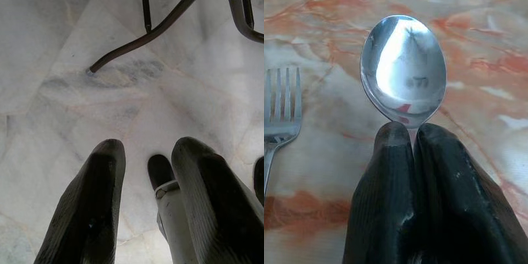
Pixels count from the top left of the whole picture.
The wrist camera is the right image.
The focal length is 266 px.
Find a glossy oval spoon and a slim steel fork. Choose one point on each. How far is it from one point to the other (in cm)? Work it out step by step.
Glossy oval spoon: at (403, 68), depth ≈ 12.6 cm
Slim steel fork: at (272, 137), depth ≈ 14.9 cm
Gap in the image plane ≈ 8.0 cm
Depth gap = 14.9 - 12.6 = 2.3 cm
Distance = √(gap in the image plane² + depth gap²) = √(8.0² + 2.3²) = 8.3 cm
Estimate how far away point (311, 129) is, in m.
0.15
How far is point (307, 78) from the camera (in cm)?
18.7
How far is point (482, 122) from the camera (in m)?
0.16
